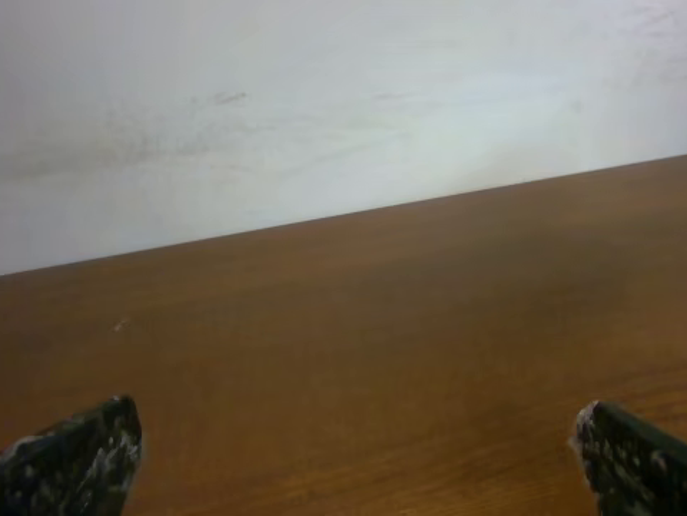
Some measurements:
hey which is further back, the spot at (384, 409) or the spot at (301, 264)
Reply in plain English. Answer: Farther: the spot at (301, 264)
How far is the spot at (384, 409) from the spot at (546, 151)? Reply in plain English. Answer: 476 millimetres or so.
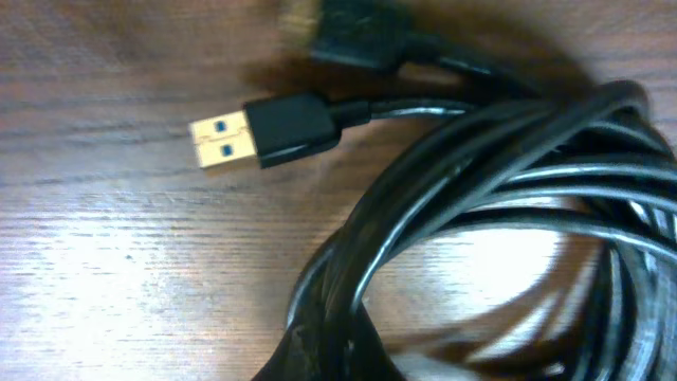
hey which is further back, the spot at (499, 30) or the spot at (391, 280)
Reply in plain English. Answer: Farther: the spot at (391, 280)
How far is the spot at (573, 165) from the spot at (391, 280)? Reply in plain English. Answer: 62 millimetres or so.
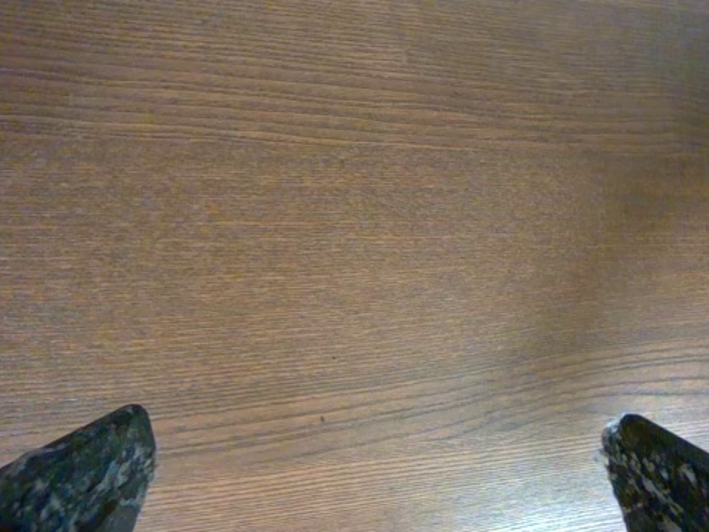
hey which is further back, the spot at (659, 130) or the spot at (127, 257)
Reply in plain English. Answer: Farther: the spot at (659, 130)
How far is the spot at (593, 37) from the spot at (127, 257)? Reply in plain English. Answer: 320 millimetres or so.
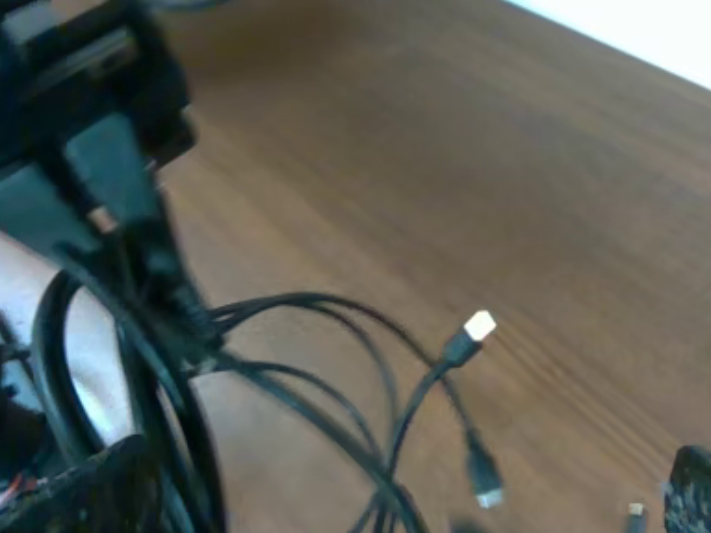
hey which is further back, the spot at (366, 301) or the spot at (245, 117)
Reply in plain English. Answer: Farther: the spot at (245, 117)
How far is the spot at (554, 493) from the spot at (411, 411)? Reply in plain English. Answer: 128 millimetres or so.
